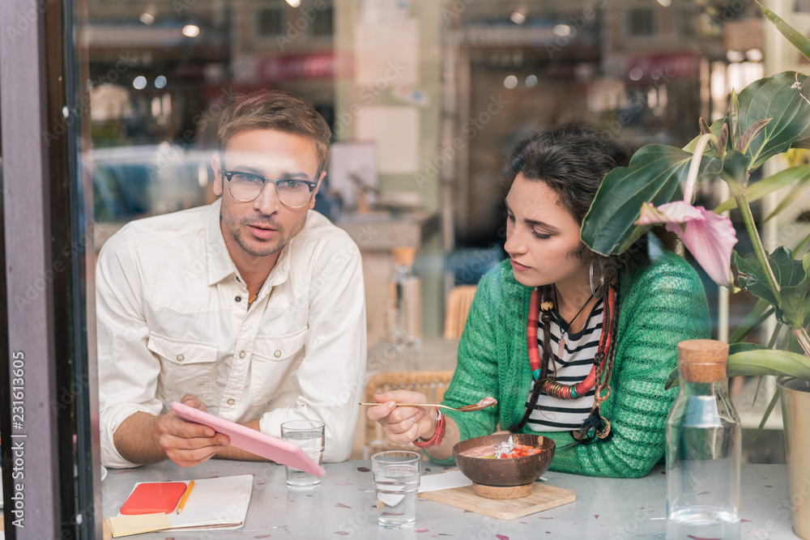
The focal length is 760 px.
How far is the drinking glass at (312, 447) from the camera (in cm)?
116.4
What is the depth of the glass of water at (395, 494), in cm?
100.7
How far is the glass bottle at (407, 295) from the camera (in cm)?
290.8
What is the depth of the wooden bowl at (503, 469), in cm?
105.8
